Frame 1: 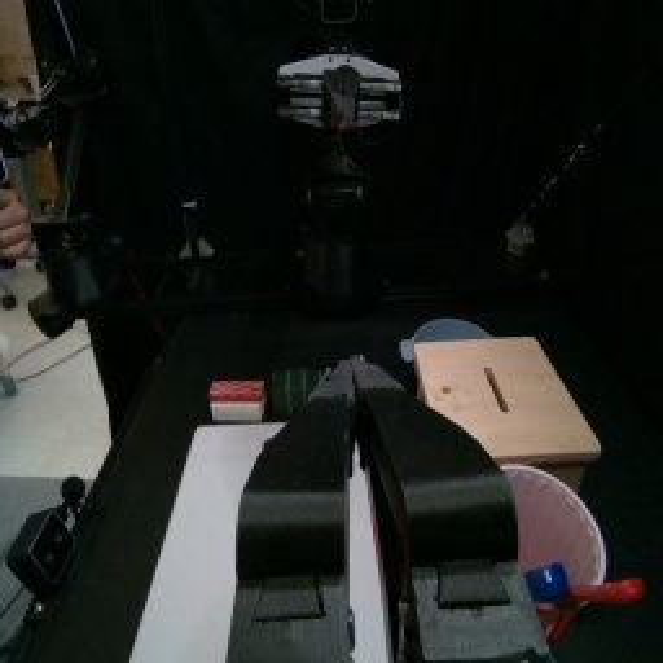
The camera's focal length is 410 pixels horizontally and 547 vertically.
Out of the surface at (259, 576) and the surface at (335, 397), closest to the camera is the surface at (259, 576).
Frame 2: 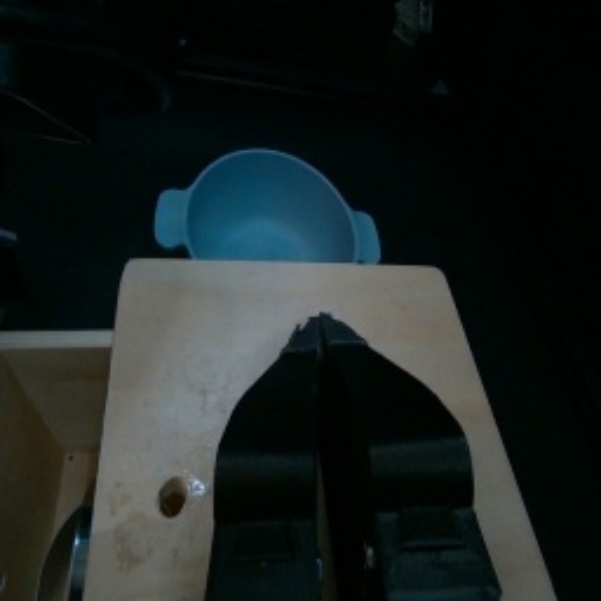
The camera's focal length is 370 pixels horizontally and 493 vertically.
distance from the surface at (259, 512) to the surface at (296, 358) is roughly 4.2 cm
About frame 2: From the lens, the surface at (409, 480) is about 7.1 cm away.
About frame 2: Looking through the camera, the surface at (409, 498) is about 7.2 cm away.
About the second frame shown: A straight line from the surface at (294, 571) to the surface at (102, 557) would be 7.5 cm long.
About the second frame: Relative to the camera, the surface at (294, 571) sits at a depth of 6.6 cm.
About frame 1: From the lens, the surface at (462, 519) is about 7.1 cm away.
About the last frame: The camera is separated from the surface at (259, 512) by 7.2 cm.
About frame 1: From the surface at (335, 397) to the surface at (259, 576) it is 4.2 cm.
